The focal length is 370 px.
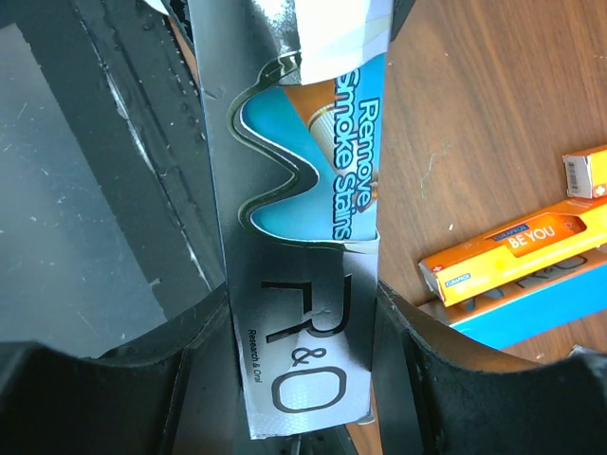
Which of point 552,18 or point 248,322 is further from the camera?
point 552,18

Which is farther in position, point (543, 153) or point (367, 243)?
point (543, 153)

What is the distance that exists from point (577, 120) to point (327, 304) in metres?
0.328

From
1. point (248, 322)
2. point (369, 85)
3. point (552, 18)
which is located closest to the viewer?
point (369, 85)

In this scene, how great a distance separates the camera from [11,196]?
12.49 inches

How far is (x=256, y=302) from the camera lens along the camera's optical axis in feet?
0.350

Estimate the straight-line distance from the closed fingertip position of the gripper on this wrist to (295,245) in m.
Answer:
0.051

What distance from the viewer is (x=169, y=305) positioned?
0.343 m

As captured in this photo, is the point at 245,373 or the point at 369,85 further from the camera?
the point at 245,373

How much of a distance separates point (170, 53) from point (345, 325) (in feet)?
0.936

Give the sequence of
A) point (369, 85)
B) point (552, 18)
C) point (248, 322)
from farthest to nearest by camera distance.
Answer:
point (552, 18) → point (248, 322) → point (369, 85)

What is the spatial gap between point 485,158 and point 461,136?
2.9cm

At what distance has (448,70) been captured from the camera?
30.8cm

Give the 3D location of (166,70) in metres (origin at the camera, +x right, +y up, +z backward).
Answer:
(-0.119, 0.134, -0.303)

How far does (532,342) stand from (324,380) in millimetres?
324

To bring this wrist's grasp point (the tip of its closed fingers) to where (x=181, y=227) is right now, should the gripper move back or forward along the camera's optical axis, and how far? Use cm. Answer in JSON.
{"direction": "forward", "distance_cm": 18.0}

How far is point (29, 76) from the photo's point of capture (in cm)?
30.0

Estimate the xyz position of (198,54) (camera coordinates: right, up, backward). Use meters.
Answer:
(-0.024, 0.038, -0.078)

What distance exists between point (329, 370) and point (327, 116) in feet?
0.257

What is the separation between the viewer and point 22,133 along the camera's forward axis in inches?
12.11

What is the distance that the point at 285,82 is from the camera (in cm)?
8.2

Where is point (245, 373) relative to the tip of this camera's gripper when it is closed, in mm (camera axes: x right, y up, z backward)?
(-19, -26, 34)

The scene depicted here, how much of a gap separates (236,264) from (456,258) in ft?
0.848

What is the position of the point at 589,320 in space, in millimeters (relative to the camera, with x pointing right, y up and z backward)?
(270, -85, -357)

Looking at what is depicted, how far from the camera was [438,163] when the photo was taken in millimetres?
325

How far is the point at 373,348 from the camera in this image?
11.7cm

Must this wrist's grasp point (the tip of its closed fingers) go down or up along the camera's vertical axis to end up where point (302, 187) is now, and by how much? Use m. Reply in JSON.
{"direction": "up", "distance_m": 0.029}
